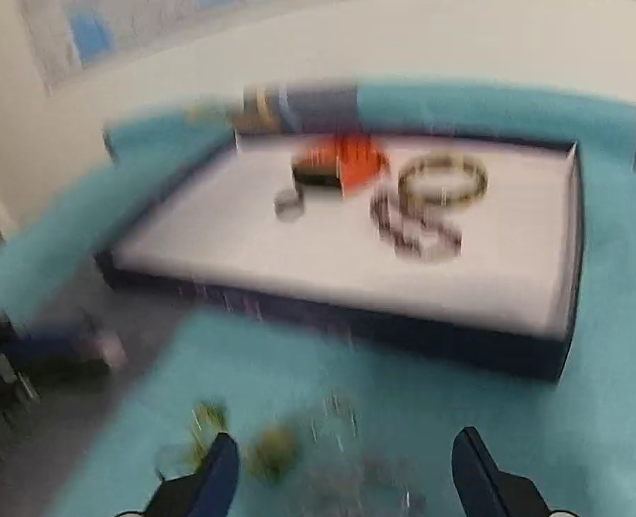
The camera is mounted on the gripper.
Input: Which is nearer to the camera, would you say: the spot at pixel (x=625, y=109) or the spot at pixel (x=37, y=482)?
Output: The spot at pixel (x=37, y=482) is closer to the camera.
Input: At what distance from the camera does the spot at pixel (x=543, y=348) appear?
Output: Roughly 143 millimetres.
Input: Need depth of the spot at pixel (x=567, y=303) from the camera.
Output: Depth: 168 millimetres.
